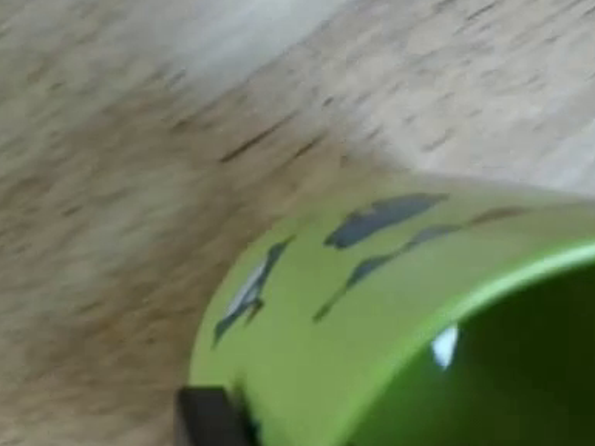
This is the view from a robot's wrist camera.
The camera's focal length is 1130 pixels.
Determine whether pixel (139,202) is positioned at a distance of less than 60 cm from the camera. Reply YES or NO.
YES
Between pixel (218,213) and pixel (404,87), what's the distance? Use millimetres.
47
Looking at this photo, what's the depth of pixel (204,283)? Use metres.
0.253
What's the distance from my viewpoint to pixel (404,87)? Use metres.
0.257
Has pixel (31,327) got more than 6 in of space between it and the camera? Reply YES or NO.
YES
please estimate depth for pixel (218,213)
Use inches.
9.9
